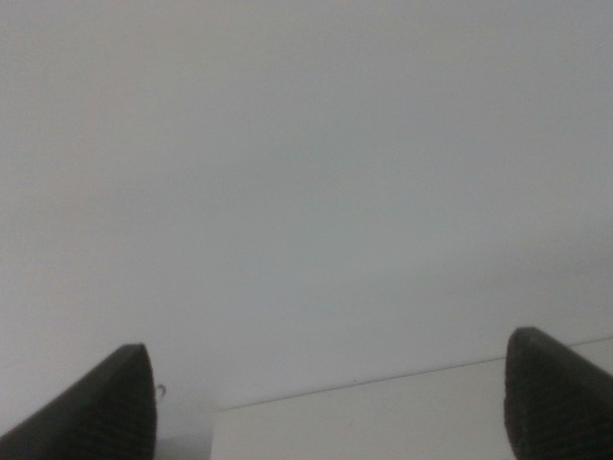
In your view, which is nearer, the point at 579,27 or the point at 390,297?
the point at 579,27

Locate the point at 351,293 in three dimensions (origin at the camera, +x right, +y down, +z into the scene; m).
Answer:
(0.045, 0.063, 0.576)

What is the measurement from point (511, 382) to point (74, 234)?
49.5 centimetres

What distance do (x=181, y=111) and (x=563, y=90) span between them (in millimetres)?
311

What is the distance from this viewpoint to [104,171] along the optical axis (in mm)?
502

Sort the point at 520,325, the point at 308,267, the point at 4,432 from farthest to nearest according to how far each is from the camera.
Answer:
the point at 4,432 > the point at 520,325 > the point at 308,267

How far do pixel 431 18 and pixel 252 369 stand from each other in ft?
1.31

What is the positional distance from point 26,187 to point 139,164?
103mm

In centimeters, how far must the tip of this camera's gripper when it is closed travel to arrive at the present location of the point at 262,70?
37.0

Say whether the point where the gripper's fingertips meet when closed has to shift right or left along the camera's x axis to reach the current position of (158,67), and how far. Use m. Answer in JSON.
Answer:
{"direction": "left", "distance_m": 0.121}

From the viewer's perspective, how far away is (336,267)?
0.56 meters

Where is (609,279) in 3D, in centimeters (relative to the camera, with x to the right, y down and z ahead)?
(30.9, 5.0, 58.2)

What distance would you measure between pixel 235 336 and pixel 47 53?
0.32 meters

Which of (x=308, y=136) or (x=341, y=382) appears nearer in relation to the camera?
(x=308, y=136)

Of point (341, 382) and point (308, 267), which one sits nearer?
point (308, 267)

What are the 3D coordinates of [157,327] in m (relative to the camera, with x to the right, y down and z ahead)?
(-0.153, 0.101, 0.600)

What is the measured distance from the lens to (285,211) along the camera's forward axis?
1.726 ft

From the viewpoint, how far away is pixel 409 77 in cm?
45.8

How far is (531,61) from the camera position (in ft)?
1.49

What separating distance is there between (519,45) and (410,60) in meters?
0.08

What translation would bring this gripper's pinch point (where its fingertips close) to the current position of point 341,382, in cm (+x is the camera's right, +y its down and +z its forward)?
(3.2, 14.1, 52.4)

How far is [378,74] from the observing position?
17.94 inches

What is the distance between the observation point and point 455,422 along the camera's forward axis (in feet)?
1.92

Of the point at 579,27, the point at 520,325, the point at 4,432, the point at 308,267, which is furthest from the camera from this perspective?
the point at 4,432

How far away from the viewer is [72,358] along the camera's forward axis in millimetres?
621

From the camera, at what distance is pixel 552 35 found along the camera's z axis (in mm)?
442

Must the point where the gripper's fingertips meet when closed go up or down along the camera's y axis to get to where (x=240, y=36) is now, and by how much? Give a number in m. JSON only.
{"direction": "up", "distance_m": 0.174}
